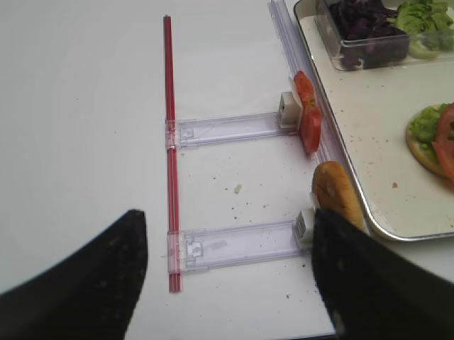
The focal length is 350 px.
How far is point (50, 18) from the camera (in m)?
0.540
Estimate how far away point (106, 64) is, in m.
0.479
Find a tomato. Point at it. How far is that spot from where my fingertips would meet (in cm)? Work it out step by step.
Where the fingertips would meet: at (230, 233), depth ≈ 12.1 cm
Tomato: at (311, 122), depth ≈ 35.0 cm
Ahead = object depth - fingertip depth = 35.0 - 12.1 = 22.9 cm
Right of the fingertips ≈ 8.3 cm
Down from the fingertips ≈ -5.9 cm
Distance = sqrt(ahead^2 + right^2 + down^2) = sqrt(22.9^2 + 8.3^2 + (-5.9)^2) = 25.1 cm
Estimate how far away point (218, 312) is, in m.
0.301
